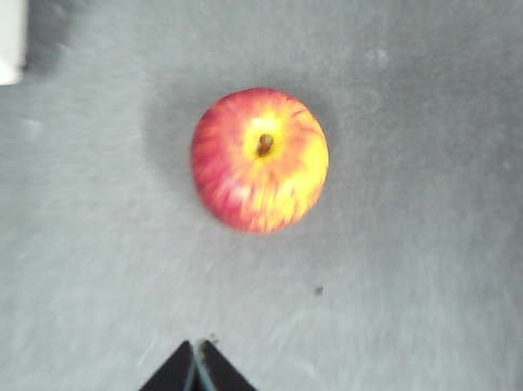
For a 0.2 meters opening, is the apple at 260,161 narrow enough? Yes.
Compare the table at 7,272 with the apple at 260,161: which one is closer to the camera? apple
